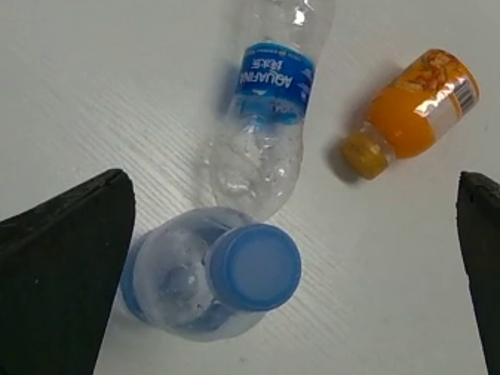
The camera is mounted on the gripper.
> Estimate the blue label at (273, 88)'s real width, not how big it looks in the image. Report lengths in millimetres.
Something like 54 millimetres.
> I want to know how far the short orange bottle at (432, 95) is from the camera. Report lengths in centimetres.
Around 46.3 centimetres.
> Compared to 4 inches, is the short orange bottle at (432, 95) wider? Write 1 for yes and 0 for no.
0
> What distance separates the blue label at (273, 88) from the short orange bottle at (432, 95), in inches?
I'd say 5.1 inches.
